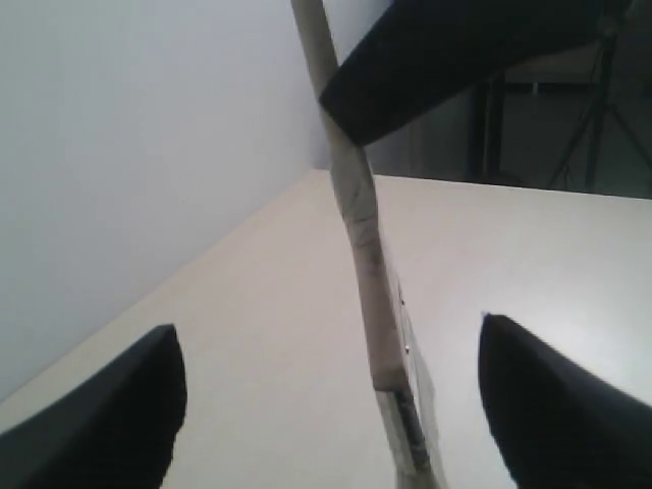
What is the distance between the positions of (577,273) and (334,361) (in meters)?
0.312

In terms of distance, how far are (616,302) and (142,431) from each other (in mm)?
569

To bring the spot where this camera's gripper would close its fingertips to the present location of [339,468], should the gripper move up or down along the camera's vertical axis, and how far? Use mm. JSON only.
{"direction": "down", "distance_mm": 162}

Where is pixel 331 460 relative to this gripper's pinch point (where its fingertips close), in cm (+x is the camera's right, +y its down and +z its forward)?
(0.4, 15.9, 28.5)

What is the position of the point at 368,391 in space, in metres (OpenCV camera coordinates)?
(0.041, 0.157, 0.466)

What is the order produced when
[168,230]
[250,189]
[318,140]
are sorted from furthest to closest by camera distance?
[318,140]
[250,189]
[168,230]

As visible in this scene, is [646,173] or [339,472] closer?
[339,472]

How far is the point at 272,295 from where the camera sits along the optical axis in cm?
62.1

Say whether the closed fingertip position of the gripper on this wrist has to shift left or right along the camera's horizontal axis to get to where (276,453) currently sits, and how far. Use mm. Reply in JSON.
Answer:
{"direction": "left", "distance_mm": 41}

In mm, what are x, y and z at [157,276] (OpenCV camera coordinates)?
(-222, 73, 671)

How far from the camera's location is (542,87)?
144.03 inches

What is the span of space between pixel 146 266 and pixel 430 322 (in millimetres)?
365

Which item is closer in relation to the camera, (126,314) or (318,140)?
(126,314)

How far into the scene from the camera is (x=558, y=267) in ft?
2.003

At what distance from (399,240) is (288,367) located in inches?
10.94

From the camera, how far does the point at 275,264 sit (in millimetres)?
691

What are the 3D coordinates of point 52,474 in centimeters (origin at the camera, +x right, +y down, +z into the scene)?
(-3.5, 3.2, 6.5)

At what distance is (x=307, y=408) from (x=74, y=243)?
1.027ft

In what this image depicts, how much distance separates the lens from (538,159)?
2753 mm

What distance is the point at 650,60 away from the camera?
2.789m

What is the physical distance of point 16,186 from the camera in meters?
0.492

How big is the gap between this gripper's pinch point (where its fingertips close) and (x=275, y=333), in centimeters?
44.9

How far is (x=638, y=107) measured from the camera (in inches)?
122.30

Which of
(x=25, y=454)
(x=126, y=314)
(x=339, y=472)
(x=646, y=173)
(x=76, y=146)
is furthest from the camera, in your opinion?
(x=646, y=173)

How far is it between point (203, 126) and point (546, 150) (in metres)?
2.596

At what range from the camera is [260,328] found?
566 millimetres
